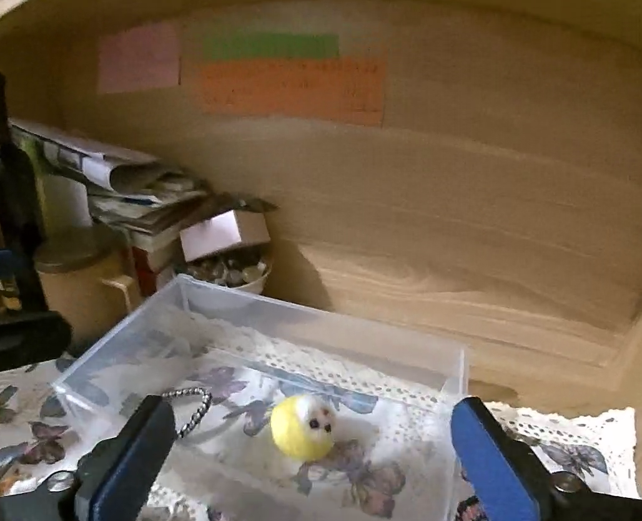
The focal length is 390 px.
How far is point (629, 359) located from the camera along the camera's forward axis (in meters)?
0.303

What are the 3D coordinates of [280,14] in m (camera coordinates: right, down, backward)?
(-0.038, -0.252, -0.332)

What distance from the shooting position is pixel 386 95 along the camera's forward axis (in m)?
0.338

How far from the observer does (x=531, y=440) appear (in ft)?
0.857

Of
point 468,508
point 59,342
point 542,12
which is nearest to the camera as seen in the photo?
point 59,342

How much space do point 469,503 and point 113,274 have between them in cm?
34.8

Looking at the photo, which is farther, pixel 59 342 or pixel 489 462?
pixel 59 342

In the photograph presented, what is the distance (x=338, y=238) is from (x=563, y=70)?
0.292 m

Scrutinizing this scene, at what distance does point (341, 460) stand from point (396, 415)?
6.7cm

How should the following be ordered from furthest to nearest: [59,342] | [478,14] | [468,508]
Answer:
[478,14] > [468,508] > [59,342]

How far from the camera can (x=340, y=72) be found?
0.342m

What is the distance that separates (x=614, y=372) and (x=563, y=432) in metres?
0.127

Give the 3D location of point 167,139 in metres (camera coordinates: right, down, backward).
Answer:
(-0.187, -0.153, -0.432)

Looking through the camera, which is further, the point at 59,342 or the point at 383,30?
the point at 383,30

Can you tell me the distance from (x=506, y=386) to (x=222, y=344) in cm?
28.7

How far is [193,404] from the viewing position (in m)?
0.293

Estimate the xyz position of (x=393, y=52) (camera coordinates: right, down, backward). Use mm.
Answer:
(67, -196, -318)

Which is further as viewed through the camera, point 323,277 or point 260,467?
point 323,277

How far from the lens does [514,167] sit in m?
0.323

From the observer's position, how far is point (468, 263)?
0.377 meters

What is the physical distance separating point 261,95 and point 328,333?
251mm

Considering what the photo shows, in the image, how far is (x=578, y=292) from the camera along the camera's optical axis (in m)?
0.339

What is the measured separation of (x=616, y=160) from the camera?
278mm
